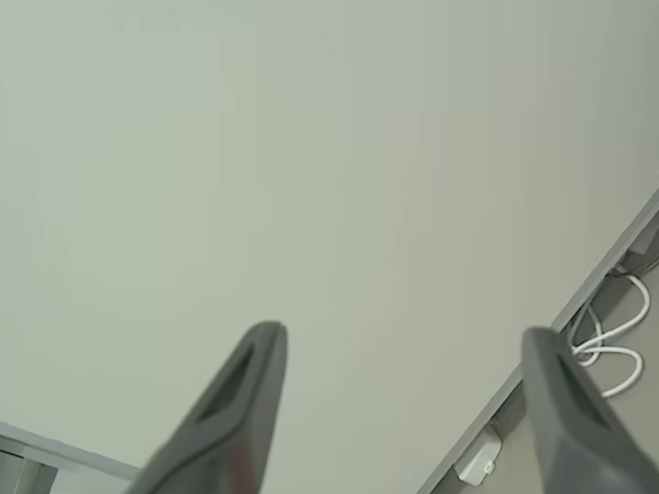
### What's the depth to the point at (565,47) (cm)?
66.3 cm

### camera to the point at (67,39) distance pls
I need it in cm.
69.0 cm

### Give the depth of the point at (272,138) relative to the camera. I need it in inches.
28.6 in

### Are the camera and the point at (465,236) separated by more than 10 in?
yep

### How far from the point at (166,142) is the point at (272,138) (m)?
0.120 m

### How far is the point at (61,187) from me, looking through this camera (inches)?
30.0 in

